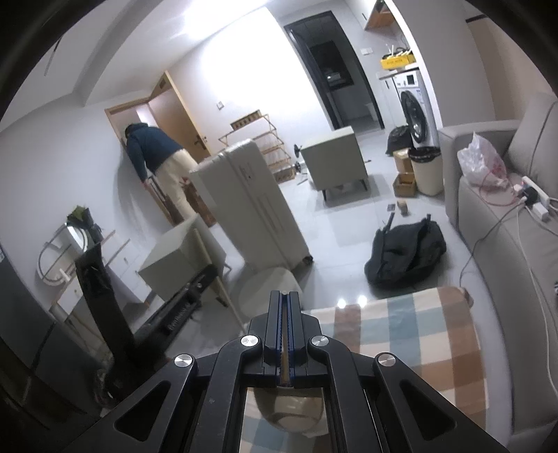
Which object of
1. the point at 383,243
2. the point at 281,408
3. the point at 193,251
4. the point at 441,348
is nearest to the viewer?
the point at 281,408

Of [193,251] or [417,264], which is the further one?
[193,251]

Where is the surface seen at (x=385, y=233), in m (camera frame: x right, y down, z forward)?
(0.526, -0.044, 1.044)

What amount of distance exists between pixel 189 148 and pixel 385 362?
9.681 feet

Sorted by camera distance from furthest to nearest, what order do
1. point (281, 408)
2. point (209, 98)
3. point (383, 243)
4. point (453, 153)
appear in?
point (209, 98)
point (383, 243)
point (453, 153)
point (281, 408)

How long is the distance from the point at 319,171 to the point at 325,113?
49.45 inches

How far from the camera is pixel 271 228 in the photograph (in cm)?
99.0

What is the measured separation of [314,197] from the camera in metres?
1.857

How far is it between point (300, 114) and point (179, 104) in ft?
5.010

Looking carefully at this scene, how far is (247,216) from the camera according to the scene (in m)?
0.927

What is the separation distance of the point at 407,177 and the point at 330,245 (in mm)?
768

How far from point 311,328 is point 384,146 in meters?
2.691

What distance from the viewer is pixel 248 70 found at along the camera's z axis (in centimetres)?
200.8

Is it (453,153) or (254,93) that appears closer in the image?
(453,153)

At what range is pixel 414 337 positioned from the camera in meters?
0.347

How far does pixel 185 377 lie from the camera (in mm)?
56

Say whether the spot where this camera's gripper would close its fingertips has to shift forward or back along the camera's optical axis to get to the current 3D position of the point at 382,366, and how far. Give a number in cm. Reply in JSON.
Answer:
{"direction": "back", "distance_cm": 6.8}

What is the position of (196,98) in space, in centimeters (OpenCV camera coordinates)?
(-121.5, -197.7, 227.6)

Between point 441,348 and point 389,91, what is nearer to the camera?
point 441,348

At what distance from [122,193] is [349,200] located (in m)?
2.309

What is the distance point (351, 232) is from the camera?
4.179ft

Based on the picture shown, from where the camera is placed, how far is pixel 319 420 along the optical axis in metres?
0.217

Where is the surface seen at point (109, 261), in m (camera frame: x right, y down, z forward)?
(-1.428, 0.153, 1.320)

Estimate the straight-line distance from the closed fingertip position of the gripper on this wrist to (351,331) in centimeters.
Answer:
37.3

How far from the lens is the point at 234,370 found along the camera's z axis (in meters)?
0.063

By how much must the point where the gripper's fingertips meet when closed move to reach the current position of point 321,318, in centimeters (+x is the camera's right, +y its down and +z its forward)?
(8.8, 14.9, 36.8)

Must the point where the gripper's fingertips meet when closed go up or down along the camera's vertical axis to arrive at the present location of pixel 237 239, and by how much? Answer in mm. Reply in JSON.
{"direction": "up", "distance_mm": 51}
